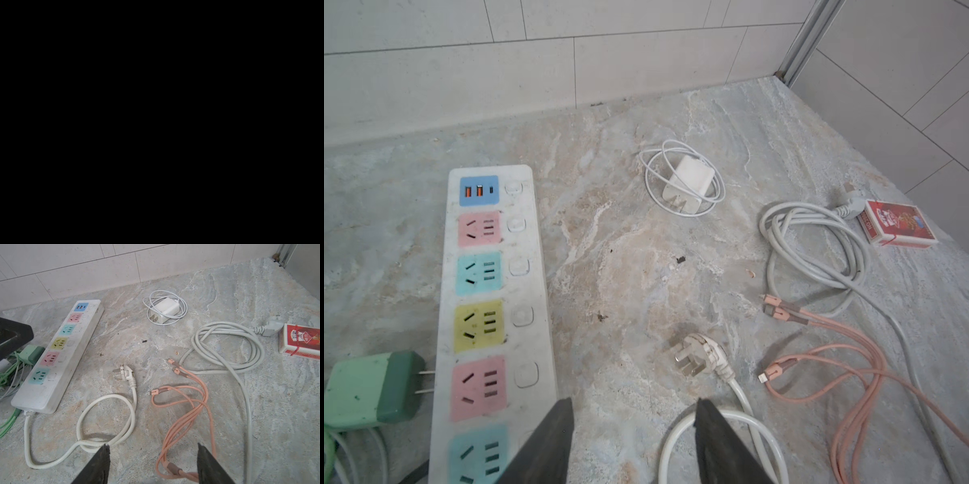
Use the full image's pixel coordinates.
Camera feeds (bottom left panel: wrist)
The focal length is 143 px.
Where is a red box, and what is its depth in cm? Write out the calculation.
Location: (314, 341)
Edge pixels: (312, 358), (317, 328)
Apparent span = sqrt((317 - 312)^2 + (358 - 328)^2) = 30 px
True span: about 5.8 cm
Depth = focal length * true span / apparent span = 143 * 5.8 / 30 = 27.6 cm
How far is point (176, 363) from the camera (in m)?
0.265
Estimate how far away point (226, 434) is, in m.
0.220
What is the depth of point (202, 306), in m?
0.377
